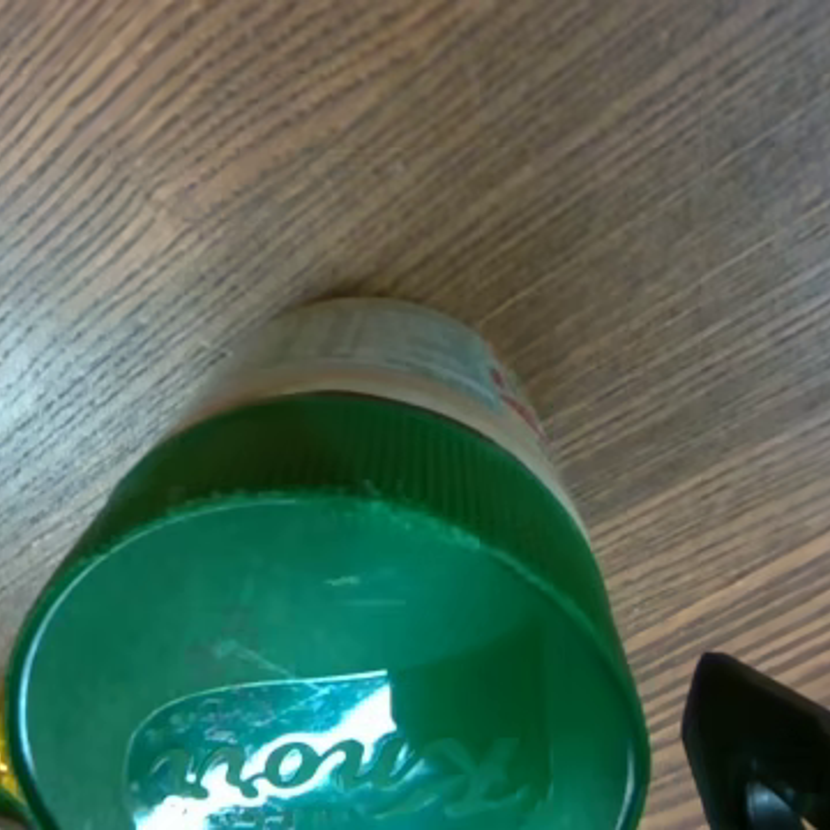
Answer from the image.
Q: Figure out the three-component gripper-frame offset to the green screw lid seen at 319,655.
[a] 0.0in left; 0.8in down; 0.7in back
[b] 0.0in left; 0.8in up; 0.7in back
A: b
